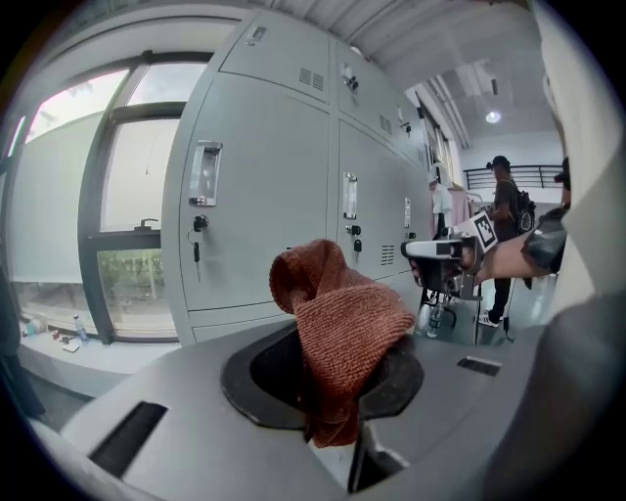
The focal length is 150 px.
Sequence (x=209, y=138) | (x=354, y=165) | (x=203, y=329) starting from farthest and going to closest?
(x=354, y=165)
(x=203, y=329)
(x=209, y=138)

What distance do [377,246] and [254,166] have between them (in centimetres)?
35.6

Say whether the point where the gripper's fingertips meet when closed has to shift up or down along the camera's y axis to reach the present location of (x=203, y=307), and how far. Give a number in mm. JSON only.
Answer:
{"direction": "down", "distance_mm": 43}

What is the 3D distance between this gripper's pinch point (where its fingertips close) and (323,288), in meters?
0.036

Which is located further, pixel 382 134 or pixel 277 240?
pixel 382 134

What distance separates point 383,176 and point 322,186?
0.769 feet

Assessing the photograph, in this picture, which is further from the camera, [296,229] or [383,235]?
[383,235]

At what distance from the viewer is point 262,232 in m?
0.242

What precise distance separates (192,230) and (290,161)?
20.5 centimetres

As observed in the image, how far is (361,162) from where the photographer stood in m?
0.342

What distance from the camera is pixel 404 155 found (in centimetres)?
45.5

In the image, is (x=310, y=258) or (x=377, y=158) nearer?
(x=310, y=258)

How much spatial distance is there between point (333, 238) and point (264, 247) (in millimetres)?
146

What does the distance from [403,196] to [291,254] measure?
20.69 inches

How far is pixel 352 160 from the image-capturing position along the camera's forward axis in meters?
0.327

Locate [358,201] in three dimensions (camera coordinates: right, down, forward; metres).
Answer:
(0.107, -0.119, 0.347)

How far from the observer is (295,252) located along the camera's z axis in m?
0.096

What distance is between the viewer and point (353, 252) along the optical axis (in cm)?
35.5

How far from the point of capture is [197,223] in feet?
0.568

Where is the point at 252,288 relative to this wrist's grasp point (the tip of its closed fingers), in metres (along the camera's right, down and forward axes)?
(-0.116, 0.014, 0.132)

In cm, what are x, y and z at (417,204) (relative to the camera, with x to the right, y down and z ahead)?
(42.0, -18.7, 52.4)

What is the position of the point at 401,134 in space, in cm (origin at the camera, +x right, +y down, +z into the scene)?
(33.9, -45.1, 44.4)

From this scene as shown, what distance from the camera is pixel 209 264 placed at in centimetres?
20.3

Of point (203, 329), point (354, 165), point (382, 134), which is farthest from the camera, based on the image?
point (382, 134)

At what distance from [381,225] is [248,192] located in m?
0.354

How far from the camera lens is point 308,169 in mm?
271

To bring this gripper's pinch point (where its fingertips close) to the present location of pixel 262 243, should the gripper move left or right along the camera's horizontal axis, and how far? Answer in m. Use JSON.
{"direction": "left", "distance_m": 0.097}
